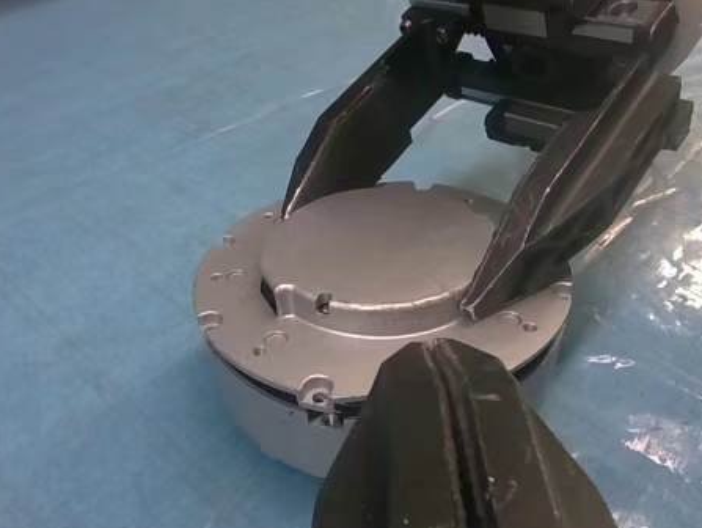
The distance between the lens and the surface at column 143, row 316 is 21.0 cm.
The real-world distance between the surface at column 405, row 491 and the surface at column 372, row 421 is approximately 1.5 cm.
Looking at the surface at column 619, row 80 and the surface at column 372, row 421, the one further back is the surface at column 619, row 80.
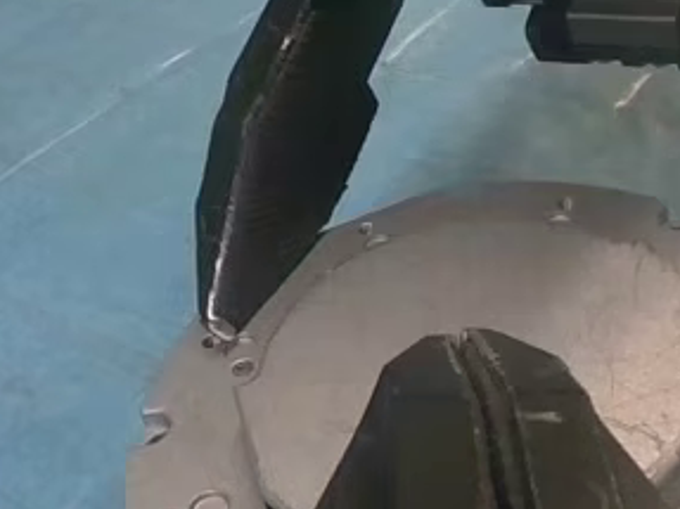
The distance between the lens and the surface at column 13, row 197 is 24.6 cm.
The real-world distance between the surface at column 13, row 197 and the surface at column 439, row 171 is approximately 11.3 cm.
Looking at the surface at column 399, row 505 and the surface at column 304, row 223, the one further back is the surface at column 304, row 223.
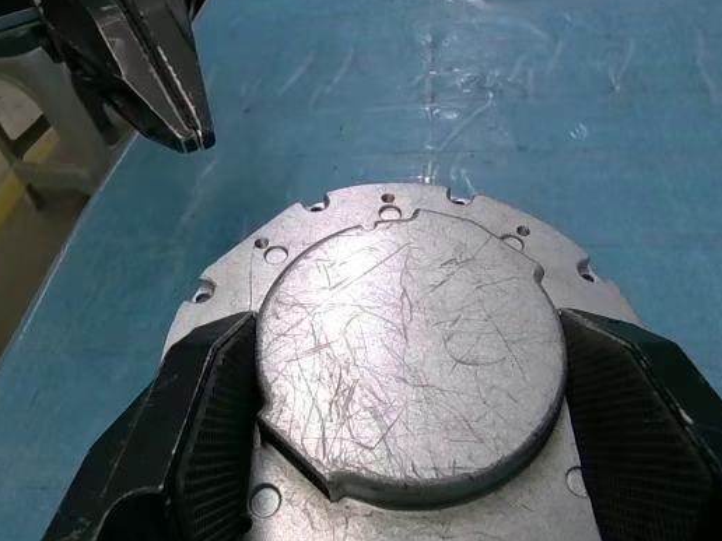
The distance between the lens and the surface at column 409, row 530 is 8.0 cm.
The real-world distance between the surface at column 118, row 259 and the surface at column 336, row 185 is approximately 8.4 cm.
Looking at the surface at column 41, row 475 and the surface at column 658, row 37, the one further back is the surface at column 658, row 37.
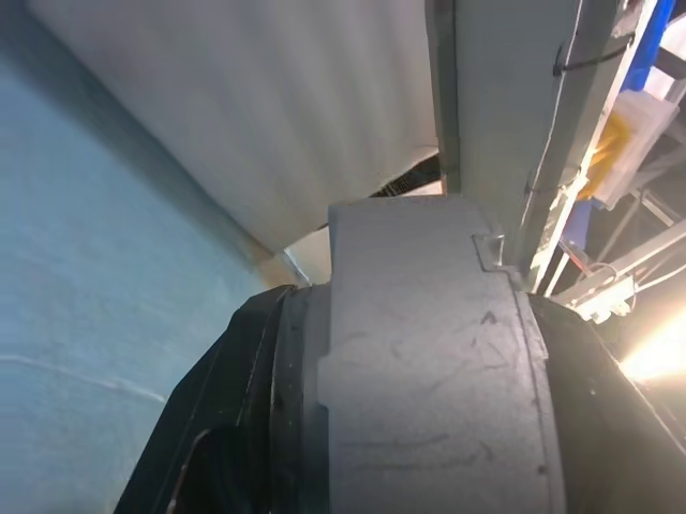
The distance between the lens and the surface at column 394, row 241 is 7.4 cm.
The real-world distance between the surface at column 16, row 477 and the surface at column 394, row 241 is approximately 17.6 cm.
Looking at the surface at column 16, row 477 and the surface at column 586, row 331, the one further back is the surface at column 16, row 477.
